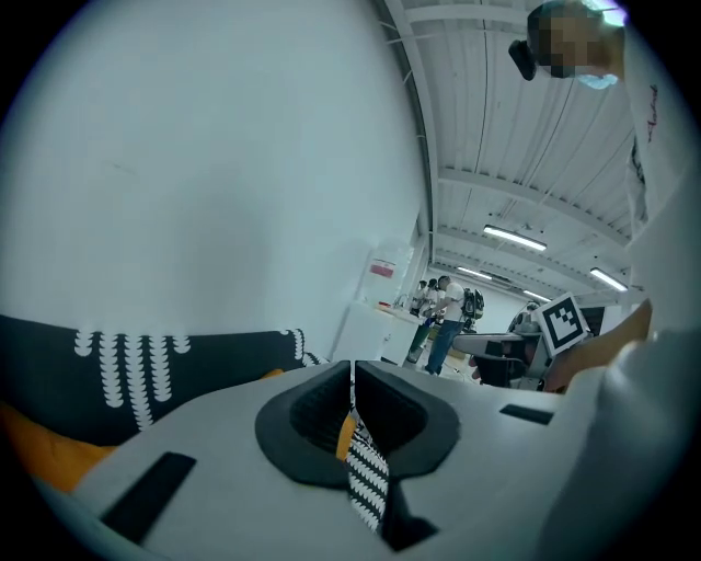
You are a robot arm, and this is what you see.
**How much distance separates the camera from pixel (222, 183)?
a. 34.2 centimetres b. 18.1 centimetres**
a

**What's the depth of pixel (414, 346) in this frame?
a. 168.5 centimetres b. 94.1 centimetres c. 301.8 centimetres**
c

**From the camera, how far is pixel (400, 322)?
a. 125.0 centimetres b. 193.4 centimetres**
b

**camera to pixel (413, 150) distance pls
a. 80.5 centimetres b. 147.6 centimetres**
b

